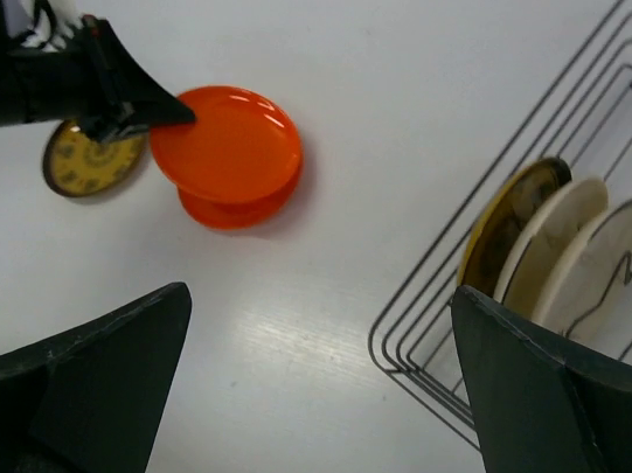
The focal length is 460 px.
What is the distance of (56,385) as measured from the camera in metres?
0.083

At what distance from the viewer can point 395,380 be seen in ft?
1.317

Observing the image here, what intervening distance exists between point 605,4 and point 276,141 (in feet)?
1.306

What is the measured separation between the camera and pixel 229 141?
0.500 meters

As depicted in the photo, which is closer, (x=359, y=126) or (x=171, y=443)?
(x=171, y=443)

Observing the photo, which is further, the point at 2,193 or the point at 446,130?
the point at 2,193

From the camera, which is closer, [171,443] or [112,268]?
[171,443]

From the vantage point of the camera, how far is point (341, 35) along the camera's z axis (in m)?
0.575

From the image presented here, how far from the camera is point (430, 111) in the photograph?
1.634ft

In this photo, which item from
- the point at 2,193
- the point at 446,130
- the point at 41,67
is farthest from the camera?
the point at 2,193

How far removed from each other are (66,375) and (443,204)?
41.1 cm

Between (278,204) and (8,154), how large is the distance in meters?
0.427

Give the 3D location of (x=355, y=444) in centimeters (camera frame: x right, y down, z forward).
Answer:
(3.4, 18.0, 39.3)

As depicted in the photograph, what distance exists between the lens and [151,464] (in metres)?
0.434

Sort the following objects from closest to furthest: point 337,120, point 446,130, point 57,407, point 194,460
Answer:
point 57,407 → point 194,460 → point 446,130 → point 337,120

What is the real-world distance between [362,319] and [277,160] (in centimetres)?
19.3

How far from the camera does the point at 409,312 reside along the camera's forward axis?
16.64 inches

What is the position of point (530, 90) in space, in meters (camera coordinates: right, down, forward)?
(0.229, -0.156, 0.475)

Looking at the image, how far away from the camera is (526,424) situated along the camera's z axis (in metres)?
0.089

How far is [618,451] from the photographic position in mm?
60

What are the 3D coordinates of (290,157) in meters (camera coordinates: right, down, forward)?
(-0.027, -0.086, 0.498)

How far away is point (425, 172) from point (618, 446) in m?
0.429

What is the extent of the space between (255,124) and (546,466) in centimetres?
47.2
